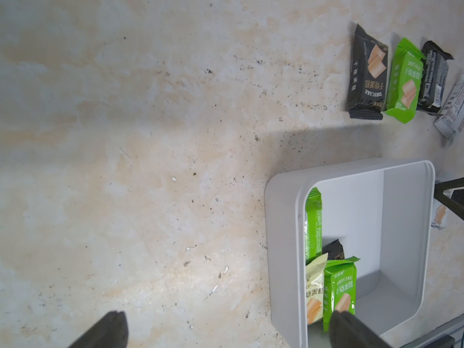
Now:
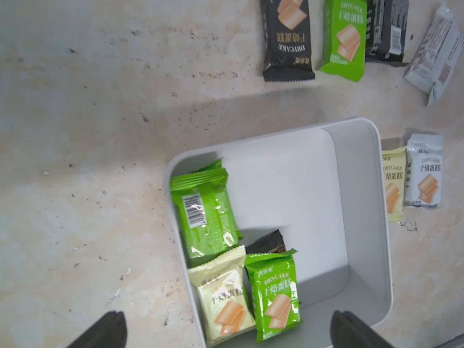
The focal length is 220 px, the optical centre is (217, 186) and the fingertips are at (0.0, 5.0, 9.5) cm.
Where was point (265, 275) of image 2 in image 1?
[338, 278]
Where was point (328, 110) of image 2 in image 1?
[383, 144]
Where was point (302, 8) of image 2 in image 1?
[383, 61]
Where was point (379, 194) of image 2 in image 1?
[424, 219]
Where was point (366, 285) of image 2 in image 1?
[396, 288]
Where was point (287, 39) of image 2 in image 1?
[371, 86]
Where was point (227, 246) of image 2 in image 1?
[316, 253]
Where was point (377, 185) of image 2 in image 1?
[425, 212]
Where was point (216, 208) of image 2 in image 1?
[314, 222]
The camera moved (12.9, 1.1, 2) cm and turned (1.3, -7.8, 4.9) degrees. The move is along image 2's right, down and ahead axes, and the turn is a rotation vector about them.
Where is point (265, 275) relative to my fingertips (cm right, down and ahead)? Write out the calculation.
In image 1: (338, 278)
Lens distortion: small
Without the rotation = (338, 278) rotated by (-1.3, 7.8, -4.9) degrees = (391, 280)
Parallax in x = 391 - 265 = 126 px
Pixels from centre = 391 - 217 = 174 px
Depth = (focal length * move right - pixels from centre * move ahead) / parallax = (220 * 12.9 - 174 * 2) / 126 = (2838 - 348) / 126 = 2490 / 126 = 19.8 cm
Right of the camera ~ 4.3 cm
Down from the camera ~ 7.5 cm
From the fingertips = (right, down, depth) - fingertips = (4.3, 7.5, 19.8) - (0.0, 5.0, 9.5) = (4.3, 2.5, 10.3) cm
Would the fingertips close on that exact spot? no
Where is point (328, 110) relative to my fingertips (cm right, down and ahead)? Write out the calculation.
In image 1: (383, 144)
Lens distortion: small
Without the rotation = (383, 144) rotated by (-1.3, 7.8, -4.9) degrees = (430, 127)
Parallax in x = 430 - 328 = 102 px
Pixels from centre = 430 - 217 = 213 px
Depth = (focal length * move right - pixels from centre * move ahead) / parallax = (220 * 12.9 - 213 * 2) / 102 = (2838 - 426) / 102 = 2412 / 102 = 23.6 cm
Right of the camera ~ 11.8 cm
Down from the camera ~ -7.6 cm
From the fingertips = (right, down, depth) - fingertips = (11.8, -7.6, 23.6) - (0.0, 5.0, 9.5) = (11.8, -12.6, 14.1) cm
Would the fingertips close on that exact spot? no
